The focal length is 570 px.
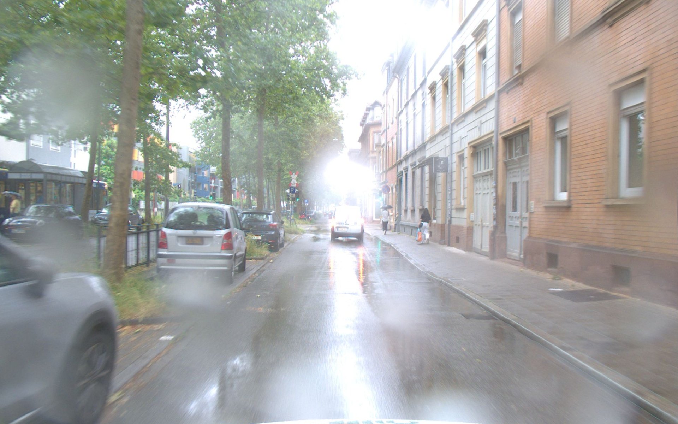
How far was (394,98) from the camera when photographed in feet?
145

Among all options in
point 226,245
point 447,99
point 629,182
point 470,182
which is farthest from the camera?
point 447,99

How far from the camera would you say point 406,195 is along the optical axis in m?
37.2

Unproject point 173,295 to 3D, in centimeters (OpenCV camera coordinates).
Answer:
(-259, 125, 864)

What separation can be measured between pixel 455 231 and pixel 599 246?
11.5m

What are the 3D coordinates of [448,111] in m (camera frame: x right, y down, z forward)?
(4.53, -4.03, 24.81)

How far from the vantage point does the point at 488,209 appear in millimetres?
18840

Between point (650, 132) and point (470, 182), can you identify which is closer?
point (650, 132)

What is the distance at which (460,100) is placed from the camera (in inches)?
873

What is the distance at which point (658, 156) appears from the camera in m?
8.79

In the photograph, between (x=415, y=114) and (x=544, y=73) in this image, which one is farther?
(x=415, y=114)

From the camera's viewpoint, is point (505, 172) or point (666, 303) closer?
point (666, 303)

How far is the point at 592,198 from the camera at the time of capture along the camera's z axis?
11.0 meters

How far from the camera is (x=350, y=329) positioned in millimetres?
7481

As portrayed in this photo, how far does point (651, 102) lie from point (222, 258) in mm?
7991

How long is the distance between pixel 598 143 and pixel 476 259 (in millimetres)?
6931

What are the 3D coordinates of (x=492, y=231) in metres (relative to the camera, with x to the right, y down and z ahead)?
(4.42, 0.65, 17.07)

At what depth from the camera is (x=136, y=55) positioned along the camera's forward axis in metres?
8.45

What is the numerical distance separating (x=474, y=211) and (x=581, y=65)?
30.6 ft

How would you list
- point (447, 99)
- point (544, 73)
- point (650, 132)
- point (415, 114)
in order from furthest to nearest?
point (415, 114)
point (447, 99)
point (544, 73)
point (650, 132)

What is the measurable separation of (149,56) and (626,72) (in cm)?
836

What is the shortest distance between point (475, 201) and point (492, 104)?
399 cm

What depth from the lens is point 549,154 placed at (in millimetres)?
13125
